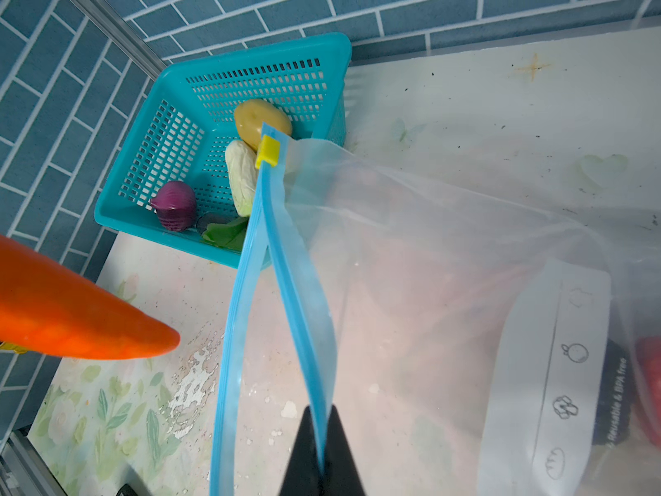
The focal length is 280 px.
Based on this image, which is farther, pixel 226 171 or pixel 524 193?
pixel 226 171

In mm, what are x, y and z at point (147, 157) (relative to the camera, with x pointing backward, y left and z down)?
(-450, 302, -139)

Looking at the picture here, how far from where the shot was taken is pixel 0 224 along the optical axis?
1.438ft

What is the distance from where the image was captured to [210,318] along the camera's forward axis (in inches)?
15.34

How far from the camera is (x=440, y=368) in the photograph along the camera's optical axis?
0.880ft

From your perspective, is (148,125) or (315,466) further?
(148,125)

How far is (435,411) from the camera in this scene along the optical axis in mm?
259

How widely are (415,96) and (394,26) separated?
11.2cm

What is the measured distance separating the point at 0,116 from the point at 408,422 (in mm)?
713

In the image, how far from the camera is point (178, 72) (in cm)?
44.6

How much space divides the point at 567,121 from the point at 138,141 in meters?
0.567

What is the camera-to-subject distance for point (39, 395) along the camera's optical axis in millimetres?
502

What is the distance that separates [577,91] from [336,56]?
0.254 meters

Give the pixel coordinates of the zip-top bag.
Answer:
(429,240)

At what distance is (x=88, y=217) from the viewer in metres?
0.544

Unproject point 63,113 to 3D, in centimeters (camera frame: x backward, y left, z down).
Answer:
(-49.5, 48.7, -22.8)

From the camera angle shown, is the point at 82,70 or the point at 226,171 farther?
the point at 82,70

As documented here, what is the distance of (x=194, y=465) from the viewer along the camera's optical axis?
0.325 meters
